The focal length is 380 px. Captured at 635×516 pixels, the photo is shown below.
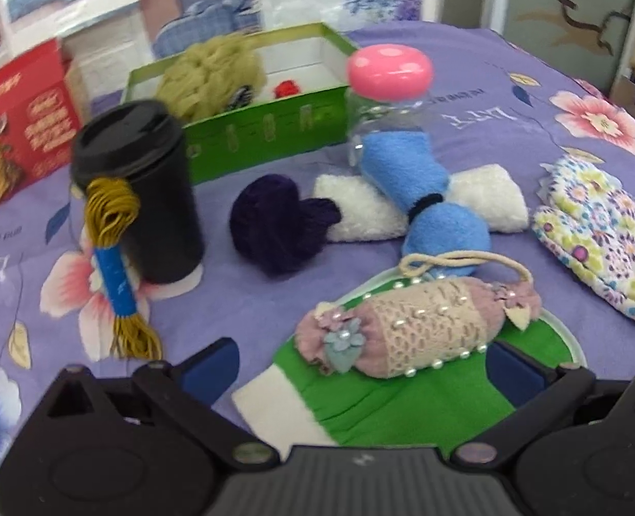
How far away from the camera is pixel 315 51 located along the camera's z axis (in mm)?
487

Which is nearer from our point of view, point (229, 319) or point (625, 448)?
point (625, 448)

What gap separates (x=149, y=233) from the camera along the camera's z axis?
0.240 meters

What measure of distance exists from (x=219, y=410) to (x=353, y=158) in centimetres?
22.1

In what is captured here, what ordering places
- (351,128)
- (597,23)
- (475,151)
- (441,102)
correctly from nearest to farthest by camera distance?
(351,128) → (475,151) → (441,102) → (597,23)

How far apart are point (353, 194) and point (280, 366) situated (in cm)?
13.8

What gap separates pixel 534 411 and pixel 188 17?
0.590 metres

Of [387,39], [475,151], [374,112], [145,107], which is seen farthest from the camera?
[387,39]

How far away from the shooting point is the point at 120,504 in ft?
0.146

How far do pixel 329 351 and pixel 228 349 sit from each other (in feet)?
0.227

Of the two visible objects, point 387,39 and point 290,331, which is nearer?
point 290,331

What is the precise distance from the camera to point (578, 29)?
72.6 centimetres

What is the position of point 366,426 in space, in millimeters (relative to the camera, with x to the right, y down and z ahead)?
(23, 86, 181)

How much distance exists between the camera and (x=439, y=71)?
482 millimetres

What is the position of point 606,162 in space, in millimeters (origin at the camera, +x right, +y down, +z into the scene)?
(335, -113, 342)

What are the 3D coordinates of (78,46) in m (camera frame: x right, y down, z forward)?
(-0.358, -0.295, 0.407)

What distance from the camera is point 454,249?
0.237 meters

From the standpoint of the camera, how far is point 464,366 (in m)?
0.195

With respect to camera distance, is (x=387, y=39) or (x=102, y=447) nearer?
(x=102, y=447)

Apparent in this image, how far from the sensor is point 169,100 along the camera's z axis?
1.104 feet

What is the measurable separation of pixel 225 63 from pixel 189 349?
0.274 meters

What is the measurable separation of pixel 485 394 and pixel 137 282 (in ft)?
0.852

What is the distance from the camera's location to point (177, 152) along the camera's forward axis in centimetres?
22.5
